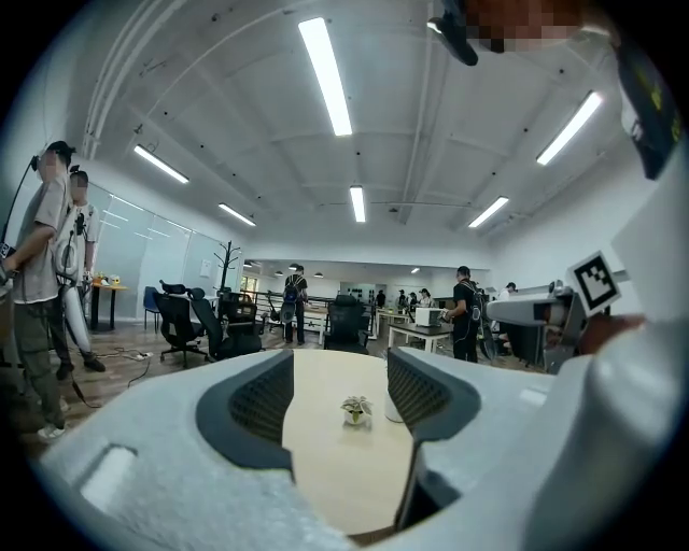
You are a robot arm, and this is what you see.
Query: Estimate depth: the plant at pixel (355, 410). (in m) Digits only.
Result: 0.36
Query: Which one's nearer, point (334, 183) or point (213, 322)?
Result: point (213, 322)
Query: what is distance of point (451, 203) to the camera
(in m) Digits only.
Result: 3.35
Query: So how far away from us is point (332, 257) in this picture, in m? Digits only.
Result: 4.76
Query: camera to point (371, 188) distance pls
(in m) Digits only.
Result: 3.50
Query: Distance of point (488, 272) from the lens, in m? Digits only.
Result: 4.01
